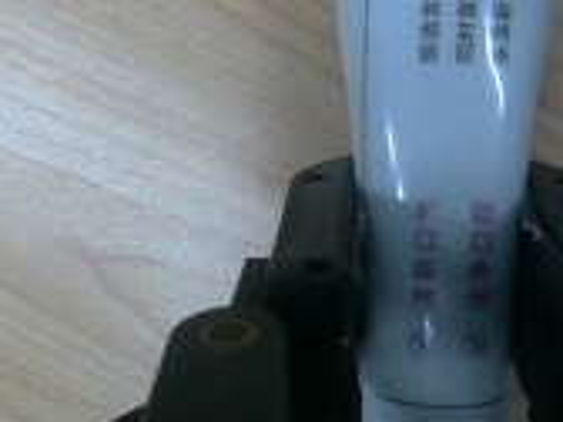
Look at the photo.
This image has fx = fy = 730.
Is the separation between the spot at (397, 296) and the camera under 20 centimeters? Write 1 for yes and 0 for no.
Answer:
1
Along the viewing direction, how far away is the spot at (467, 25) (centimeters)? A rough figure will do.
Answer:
Its depth is about 8 centimeters.
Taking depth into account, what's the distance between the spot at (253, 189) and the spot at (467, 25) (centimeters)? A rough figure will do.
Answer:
Estimated: 5 centimeters.
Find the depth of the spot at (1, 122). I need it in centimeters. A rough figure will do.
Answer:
Roughly 12 centimeters from the viewpoint.
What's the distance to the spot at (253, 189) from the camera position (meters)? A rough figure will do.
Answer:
Depth: 0.12 meters.
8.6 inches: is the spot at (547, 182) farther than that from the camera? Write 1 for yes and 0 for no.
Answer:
0
